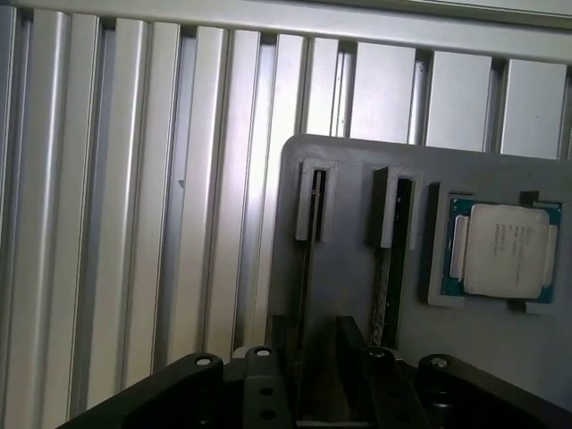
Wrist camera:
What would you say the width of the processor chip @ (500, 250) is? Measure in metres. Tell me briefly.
Close to 0.038 m.
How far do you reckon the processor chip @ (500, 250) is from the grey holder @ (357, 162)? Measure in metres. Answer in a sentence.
I get 0.077 m.
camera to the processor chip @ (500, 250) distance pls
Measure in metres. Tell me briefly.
Close to 0.160 m.
